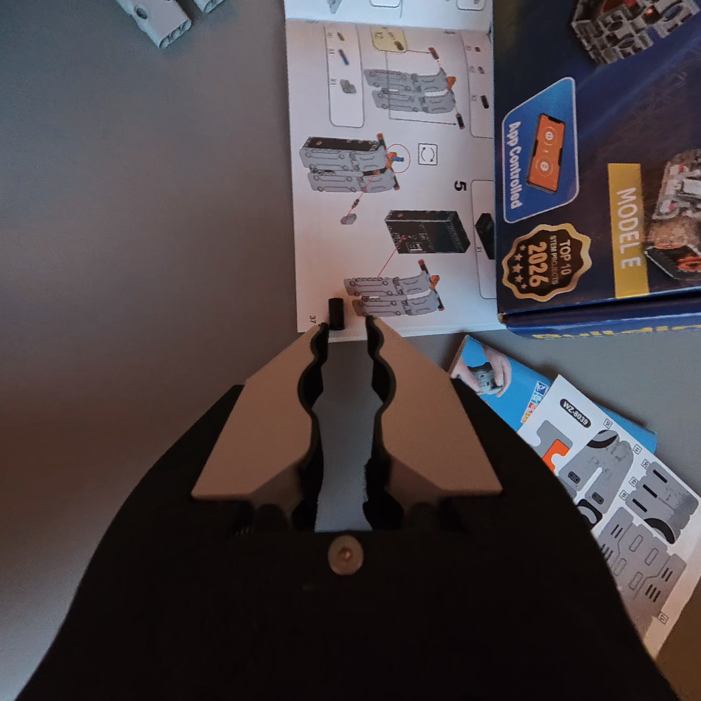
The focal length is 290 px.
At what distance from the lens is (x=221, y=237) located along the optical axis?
156 millimetres

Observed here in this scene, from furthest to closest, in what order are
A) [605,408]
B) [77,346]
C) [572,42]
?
[605,408] → [77,346] → [572,42]

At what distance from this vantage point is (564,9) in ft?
0.40

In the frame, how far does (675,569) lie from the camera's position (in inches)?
6.40

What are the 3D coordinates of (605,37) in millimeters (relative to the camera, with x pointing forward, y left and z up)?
(110, -95, 117)

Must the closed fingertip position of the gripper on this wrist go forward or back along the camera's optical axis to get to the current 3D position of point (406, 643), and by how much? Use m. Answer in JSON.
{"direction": "back", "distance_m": 0.112}

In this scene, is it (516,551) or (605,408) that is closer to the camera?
(516,551)

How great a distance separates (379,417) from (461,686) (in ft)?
0.17

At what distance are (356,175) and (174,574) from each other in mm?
180

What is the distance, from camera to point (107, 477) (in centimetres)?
14.1

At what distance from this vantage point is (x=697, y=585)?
0.540 ft

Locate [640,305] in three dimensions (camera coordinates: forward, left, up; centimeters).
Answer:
(9.9, -9.8, 1.5)

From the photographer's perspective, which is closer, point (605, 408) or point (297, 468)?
point (297, 468)

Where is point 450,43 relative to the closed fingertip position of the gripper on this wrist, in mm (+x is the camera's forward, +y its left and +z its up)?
(18, -60, 165)

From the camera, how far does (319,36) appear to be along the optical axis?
0.16 meters

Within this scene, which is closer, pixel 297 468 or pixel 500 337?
pixel 297 468

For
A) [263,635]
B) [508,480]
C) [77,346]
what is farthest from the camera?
[77,346]

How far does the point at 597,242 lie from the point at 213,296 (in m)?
0.17

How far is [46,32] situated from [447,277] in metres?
0.25

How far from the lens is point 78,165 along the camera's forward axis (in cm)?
15.1

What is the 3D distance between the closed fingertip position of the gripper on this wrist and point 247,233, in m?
0.07

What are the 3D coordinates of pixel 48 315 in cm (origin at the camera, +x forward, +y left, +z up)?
(14.4, 14.8, 1.7)

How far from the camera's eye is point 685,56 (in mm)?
94

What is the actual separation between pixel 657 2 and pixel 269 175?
6.39 inches

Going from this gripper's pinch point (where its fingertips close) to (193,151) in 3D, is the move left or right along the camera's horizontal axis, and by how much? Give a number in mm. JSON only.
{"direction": "left", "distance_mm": 83}

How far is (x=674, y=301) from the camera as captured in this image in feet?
0.31

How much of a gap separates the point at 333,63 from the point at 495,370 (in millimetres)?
191
